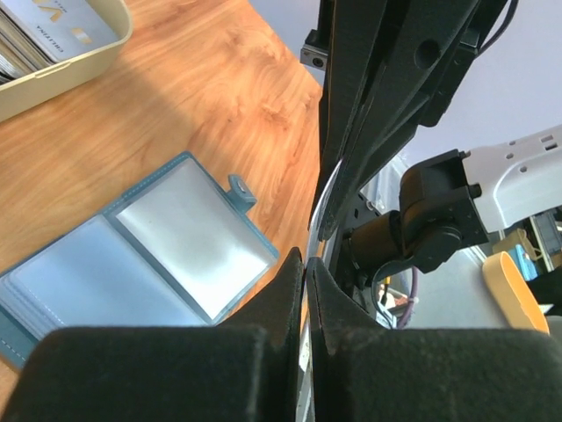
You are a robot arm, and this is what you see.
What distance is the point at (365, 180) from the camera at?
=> 17.2 centimeters.
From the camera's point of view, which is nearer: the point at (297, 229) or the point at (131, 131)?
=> The point at (131, 131).
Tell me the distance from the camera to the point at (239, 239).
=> 25.6 centimeters.
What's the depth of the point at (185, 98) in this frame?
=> 34.4 centimeters.
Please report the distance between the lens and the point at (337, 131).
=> 14.4 centimeters.
